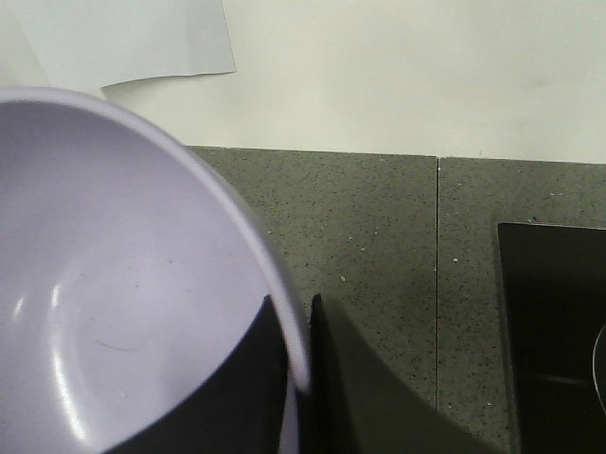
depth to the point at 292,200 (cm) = 55.1
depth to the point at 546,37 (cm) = 44.4
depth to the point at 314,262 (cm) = 48.7
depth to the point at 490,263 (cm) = 46.4
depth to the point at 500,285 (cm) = 44.6
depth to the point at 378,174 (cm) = 56.5
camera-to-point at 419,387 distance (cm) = 38.9
